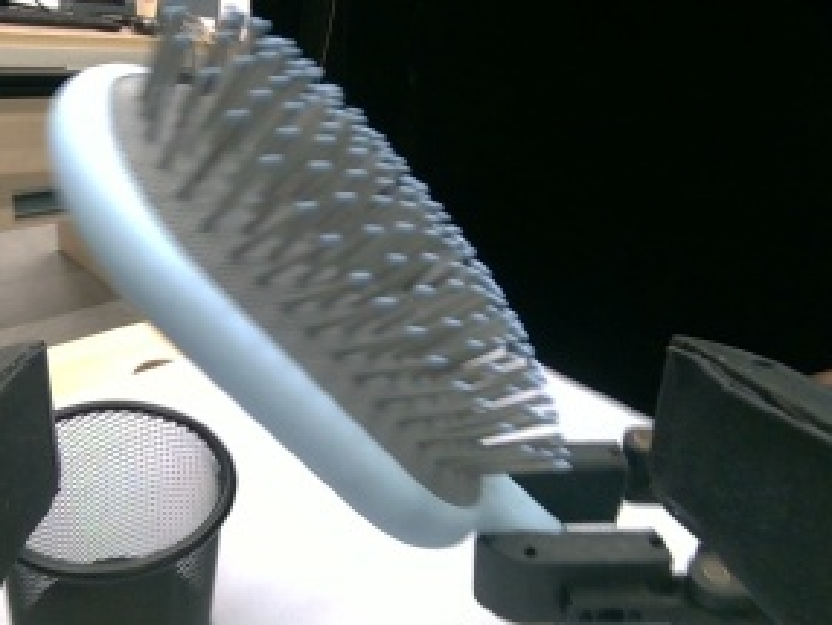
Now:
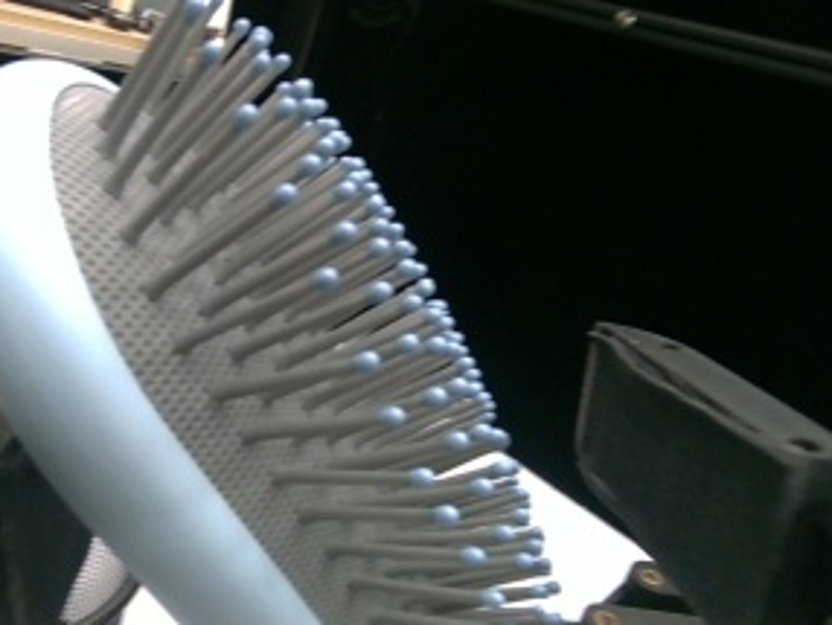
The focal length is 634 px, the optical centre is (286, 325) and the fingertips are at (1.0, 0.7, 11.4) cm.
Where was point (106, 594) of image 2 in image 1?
[203, 515]
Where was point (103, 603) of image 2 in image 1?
[202, 522]
